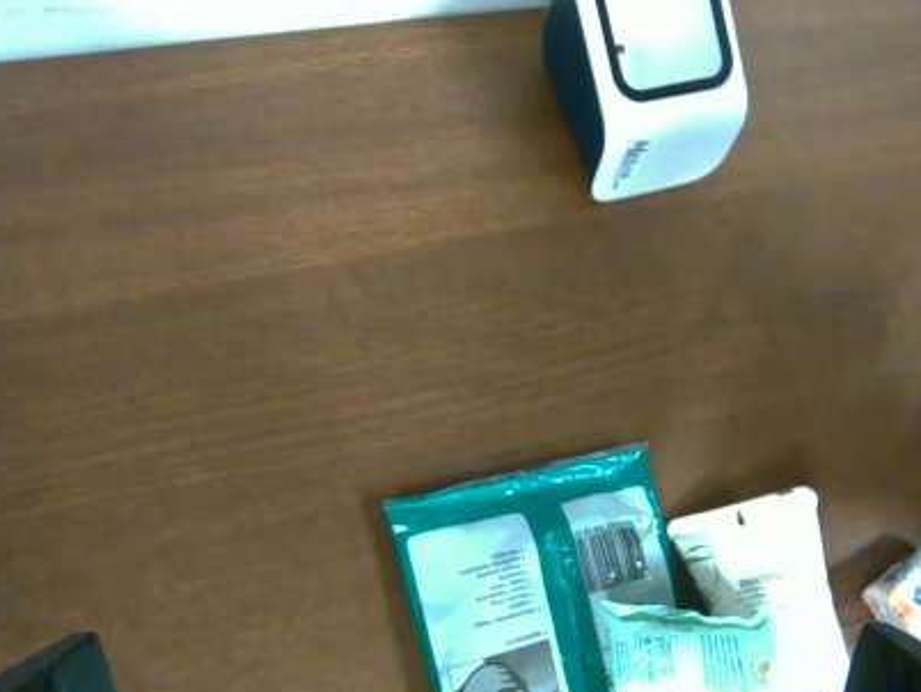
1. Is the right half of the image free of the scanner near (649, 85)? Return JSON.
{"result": "no"}
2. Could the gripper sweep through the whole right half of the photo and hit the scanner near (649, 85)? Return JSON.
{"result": "yes"}
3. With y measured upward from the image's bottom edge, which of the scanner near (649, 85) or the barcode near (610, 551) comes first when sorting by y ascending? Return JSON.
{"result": "the barcode"}
